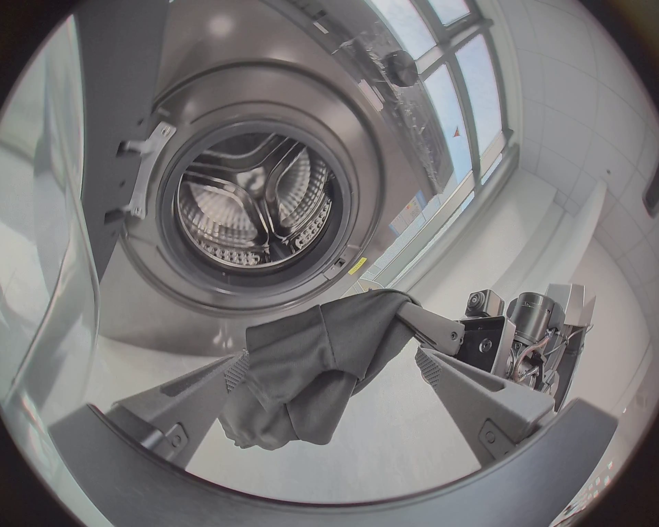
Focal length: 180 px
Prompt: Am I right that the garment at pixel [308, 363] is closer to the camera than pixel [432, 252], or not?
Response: yes

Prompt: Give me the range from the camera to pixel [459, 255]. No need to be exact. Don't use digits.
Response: one hundred ninety-five centimetres

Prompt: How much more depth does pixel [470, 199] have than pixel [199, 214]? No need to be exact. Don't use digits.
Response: one hundred thirty-five centimetres

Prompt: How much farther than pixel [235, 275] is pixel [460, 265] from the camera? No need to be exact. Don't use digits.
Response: one hundred fifty-seven centimetres

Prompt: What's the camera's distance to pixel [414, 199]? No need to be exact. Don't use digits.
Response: thirty-seven centimetres

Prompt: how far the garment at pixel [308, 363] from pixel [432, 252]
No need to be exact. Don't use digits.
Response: two hundred twenty-five centimetres

